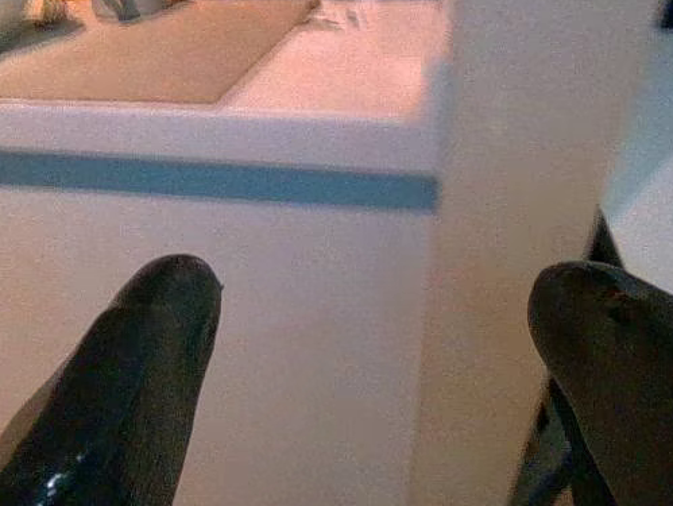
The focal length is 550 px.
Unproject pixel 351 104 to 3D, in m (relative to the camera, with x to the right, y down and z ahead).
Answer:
(0.009, -0.088, 0.322)

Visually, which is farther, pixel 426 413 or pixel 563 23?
pixel 426 413

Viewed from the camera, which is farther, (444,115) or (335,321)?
(335,321)

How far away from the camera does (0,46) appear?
0.478 metres

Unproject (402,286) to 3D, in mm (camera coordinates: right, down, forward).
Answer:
(43, 22, 351)

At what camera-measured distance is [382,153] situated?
0.295 m

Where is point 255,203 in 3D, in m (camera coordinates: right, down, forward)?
(-0.051, -0.031, 0.343)

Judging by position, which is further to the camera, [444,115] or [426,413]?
[426,413]

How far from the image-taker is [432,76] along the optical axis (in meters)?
0.258

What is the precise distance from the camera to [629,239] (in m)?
0.347

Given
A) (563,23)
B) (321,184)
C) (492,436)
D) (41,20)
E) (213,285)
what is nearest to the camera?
(213,285)

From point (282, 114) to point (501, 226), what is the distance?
136 mm

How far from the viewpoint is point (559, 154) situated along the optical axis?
262 mm

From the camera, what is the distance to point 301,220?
341 mm

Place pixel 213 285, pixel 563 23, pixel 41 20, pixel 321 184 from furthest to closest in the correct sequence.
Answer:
pixel 41 20
pixel 321 184
pixel 563 23
pixel 213 285

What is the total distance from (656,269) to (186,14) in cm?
50.3

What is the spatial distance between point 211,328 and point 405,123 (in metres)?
0.205

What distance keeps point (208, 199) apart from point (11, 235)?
7.28 inches

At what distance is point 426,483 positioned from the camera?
47.2 centimetres

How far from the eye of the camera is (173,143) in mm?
330

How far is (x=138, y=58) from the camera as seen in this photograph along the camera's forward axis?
1.438ft

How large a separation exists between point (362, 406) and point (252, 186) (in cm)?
20.3

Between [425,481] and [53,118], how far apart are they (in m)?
0.400
